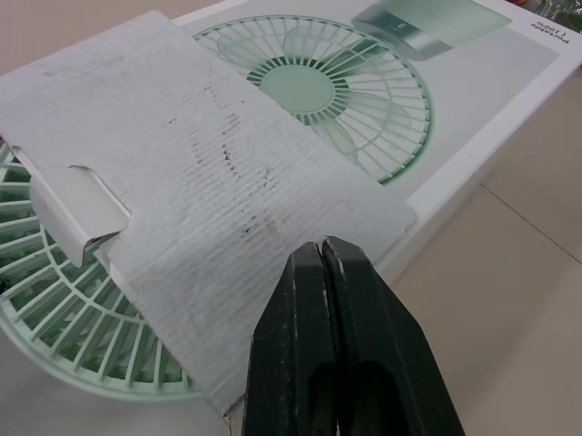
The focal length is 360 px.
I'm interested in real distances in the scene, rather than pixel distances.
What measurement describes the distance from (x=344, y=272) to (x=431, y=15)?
15.6cm

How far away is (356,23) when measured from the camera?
163 mm

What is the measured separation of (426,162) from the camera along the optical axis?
4.78 inches

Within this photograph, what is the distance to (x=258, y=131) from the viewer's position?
0.121 meters

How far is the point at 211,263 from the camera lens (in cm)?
9.8

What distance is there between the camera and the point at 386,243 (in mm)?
105

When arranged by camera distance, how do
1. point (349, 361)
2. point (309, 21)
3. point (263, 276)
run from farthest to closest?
point (309, 21), point (263, 276), point (349, 361)

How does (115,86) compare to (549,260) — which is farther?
(549,260)

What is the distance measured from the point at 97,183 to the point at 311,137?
0.069 m

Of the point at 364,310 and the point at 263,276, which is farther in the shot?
the point at 263,276

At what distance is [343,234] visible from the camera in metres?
0.105

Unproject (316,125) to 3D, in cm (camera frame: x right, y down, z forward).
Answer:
(0.9, -3.4, 12.9)

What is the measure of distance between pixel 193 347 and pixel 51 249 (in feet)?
0.201

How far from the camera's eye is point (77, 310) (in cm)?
10.6

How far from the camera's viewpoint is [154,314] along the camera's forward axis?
0.296 ft

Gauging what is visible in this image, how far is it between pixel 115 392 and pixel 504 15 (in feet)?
0.745

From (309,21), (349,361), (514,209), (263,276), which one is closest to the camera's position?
(349,361)

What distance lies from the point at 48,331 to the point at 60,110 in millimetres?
71

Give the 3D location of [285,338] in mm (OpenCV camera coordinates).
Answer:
(-1, 22, 64)

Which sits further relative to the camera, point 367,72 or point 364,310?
point 367,72

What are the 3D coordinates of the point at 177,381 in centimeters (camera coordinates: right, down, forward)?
(-3.4, 4.8, 10.3)

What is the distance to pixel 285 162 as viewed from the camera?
0.115 meters

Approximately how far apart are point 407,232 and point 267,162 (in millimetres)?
50
